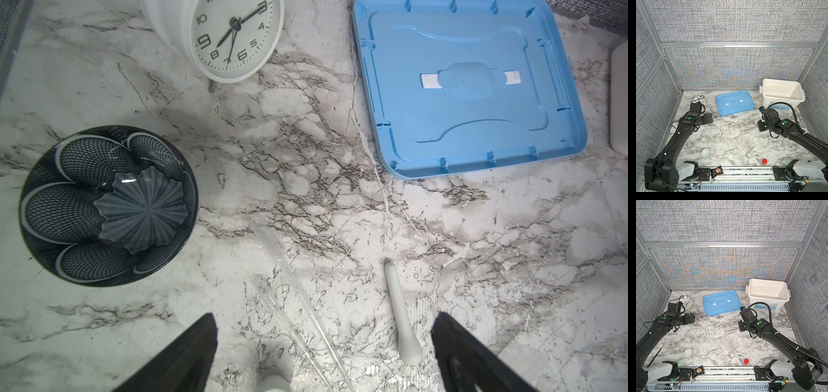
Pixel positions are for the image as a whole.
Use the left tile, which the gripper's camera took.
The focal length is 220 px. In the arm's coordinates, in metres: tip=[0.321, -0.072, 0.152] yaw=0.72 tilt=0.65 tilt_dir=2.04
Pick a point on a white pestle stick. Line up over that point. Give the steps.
White pestle stick: pixel (399, 312)
Where the gripper would land: (294, 275)
Offset right in the picture ≈ 0.115 m
Offset up in the picture ≈ -0.039 m
Picture right, in the arm's axes = (cos(yaw), sin(yaw)) = (cos(0.72), sin(0.72)) = (0.752, 0.659)
Picture up, in the arm's axes = (-sin(yaw), cos(yaw)) = (-0.659, 0.752)
Move = offset right × picture right + offset up × picture up = 0.115 × (0.752, 0.659) + (-0.039) × (-0.659, 0.752) = (0.112, 0.046) m
New position = tip + move = (0.321, -0.072) + (0.112, 0.046) = (0.433, -0.026) m
Distance to move = √(0.112² + 0.046²) = 0.121 m
Lined up before moving (within 0.02 m)? 0.121 ≥ 0.02, so no
